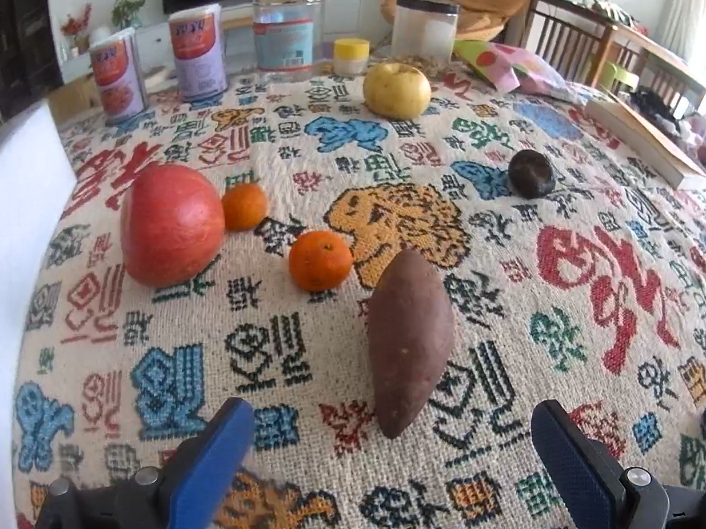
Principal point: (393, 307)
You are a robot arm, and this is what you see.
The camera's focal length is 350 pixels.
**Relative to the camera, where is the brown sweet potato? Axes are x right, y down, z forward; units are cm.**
[0.7, 1.4, 14.1]

